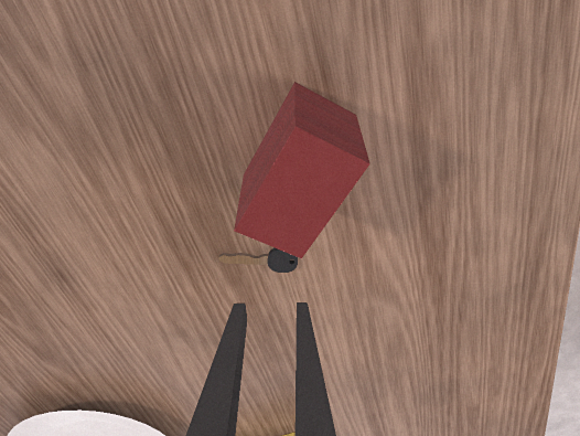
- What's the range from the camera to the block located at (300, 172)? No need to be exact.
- 21 centimeters
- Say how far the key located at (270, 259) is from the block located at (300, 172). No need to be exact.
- 11 centimeters
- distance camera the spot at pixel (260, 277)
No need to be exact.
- 32 centimeters
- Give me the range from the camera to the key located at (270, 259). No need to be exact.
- 31 centimeters
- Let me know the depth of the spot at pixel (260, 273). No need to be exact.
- 32 centimeters
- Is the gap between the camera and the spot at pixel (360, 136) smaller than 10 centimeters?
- No
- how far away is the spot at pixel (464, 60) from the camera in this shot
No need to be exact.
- 23 centimeters
